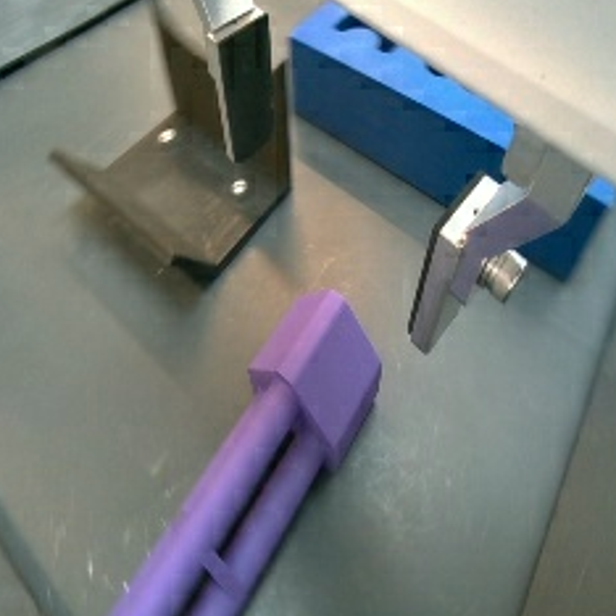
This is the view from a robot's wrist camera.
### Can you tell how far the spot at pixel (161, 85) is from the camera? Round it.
37 centimeters

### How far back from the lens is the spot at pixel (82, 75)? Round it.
38 centimeters

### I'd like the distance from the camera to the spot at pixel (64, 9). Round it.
40 centimeters

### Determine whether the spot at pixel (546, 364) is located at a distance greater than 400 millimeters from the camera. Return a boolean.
false

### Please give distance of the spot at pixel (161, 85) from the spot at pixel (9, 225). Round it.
15 centimeters

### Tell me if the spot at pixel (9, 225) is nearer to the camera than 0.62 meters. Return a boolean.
true

